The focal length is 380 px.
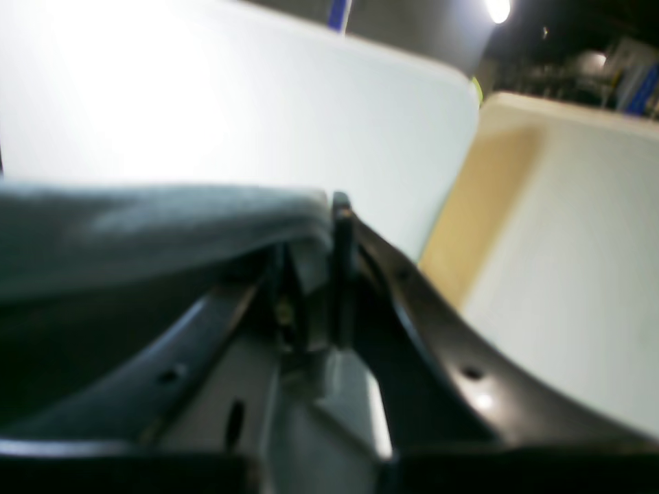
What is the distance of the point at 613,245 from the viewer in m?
0.450

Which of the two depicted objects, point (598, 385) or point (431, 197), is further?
point (431, 197)

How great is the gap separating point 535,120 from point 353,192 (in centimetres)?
34.6

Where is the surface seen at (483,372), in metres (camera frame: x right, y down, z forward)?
(0.024, 0.020, 0.060)

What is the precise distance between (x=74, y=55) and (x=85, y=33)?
3.9 centimetres

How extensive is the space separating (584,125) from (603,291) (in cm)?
24.7

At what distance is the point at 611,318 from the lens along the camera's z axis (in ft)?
1.407

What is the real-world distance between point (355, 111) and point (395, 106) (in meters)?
0.059

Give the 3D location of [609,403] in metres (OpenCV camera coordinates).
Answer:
(0.299, 0.167, 0.402)

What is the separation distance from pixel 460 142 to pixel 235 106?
1.122 ft

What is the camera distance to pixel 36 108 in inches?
23.18

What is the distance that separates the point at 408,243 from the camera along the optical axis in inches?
24.85

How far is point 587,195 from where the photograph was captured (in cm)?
50.3

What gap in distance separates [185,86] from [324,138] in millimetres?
219

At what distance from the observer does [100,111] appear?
581mm

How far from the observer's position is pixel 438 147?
0.568m

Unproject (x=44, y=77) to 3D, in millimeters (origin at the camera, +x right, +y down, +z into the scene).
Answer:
(-437, -260, 567)

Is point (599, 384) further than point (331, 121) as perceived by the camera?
No

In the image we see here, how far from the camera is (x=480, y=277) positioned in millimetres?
704

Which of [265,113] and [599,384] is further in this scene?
[265,113]

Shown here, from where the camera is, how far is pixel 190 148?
0.595 m
